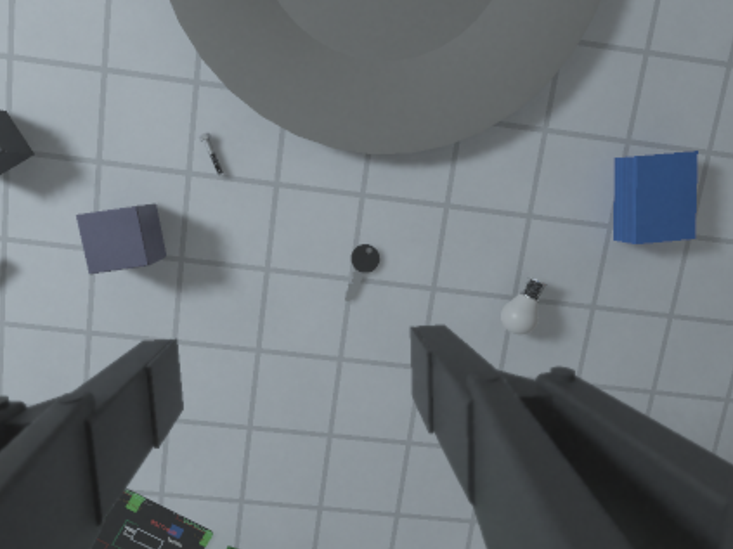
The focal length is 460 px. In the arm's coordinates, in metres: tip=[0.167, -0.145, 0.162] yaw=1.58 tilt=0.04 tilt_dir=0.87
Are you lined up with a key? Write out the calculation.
Key: pixel (361, 267)
Going straight down, the gripper lands at: (301, 272)
Offset right in the picture ≈ 0.038 m
Offset up in the picture ≈ 0.002 m
Picture right, in the arm's axes = (cos(yaw), sin(yaw)) = (cos(1.58), sin(1.58)) = (-0.009, 1.000)
Picture up, in the arm's axes = (-sin(yaw), cos(yaw)) = (-1.000, -0.009)
Move = offset right · picture right + offset up · picture up = 0.038 · (-0.009, 1.000) + 0.002 · (-1.000, -0.009) = (-0.002, 0.038) m
Target = tip + move = (0.167, -0.145) + (-0.002, 0.038) = (0.165, -0.107) m
Length of the move = √((-0.002)² + 0.038²) = 0.038 m
Lined up (within 0.02 m)? 0.038 ≥ 0.02, so no
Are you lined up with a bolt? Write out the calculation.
Bolt: pixel (210, 151)
Going straight down, the gripper lands at: (301, 272)
Offset right in the picture ≈ -0.049 m
Offset up in the picture ≈ 0.077 m
Picture right, in the arm's axes = (cos(yaw), sin(yaw)) = (cos(1.58), sin(1.58)) = (-0.009, 1.000)
Picture up, in the arm's axes = (-sin(yaw), cos(yaw)) = (-1.000, -0.009)
Move = offset right · picture right + offset up · picture up = -0.049 · (-0.009, 1.000) + 0.077 · (-1.000, -0.009) = (-0.077, -0.050) m
Target = tip + move = (0.167, -0.145) + (-0.077, -0.050) = (0.090, -0.195) m
Length of the move = √((-0.077)² + (-0.050)²) = 0.092 m
Lined up (within 0.02 m)? 0.092 ≥ 0.02, so no
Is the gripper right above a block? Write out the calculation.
Block: pixel (122, 238)
Going straight down, the gripper lands at: (301, 272)
Offset right in the picture ≈ -0.095 m
Offset up in the picture ≈ 0.031 m
Picture right, in the arm's axes = (cos(yaw), sin(yaw)) = (cos(1.58), sin(1.58)) = (-0.009, 1.000)
Picture up, in the arm's axes = (-sin(yaw), cos(yaw)) = (-1.000, -0.009)
Move = offset right · picture right + offset up · picture up = -0.095 · (-0.009, 1.000) + 0.031 · (-1.000, -0.009) = (-0.030, -0.095) m
Target = tip + move = (0.167, -0.145) + (-0.030, -0.095) = (0.137, -0.240) m
Length of the move = √((-0.030)² + (-0.095)²) = 0.100 m
Lined up (within 0.02 m)? 0.100 ≥ 0.02, so no
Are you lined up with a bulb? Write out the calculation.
Bulb: pixel (522, 309)
Going straight down, the gripper lands at: (301, 272)
Offset right in the picture ≈ 0.134 m
Offset up in the picture ≈ -0.026 m
Picture right, in the arm's axes = (cos(yaw), sin(yaw)) = (cos(1.58), sin(1.58)) = (-0.009, 1.000)
Picture up, in the arm's axes = (-sin(yaw), cos(yaw)) = (-1.000, -0.009)
Move = offset right · picture right + offset up · picture up = 0.134 · (-0.009, 1.000) + (-0.026) · (-1.000, -0.009) = (0.025, 0.134) m
Target = tip + move = (0.167, -0.145) + (0.025, 0.134) = (0.192, -0.011) m
Length of the move = √(0.025² + 0.134²) = 0.136 m
Lined up (within 0.02 m)? 0.136 ≥ 0.02, so no
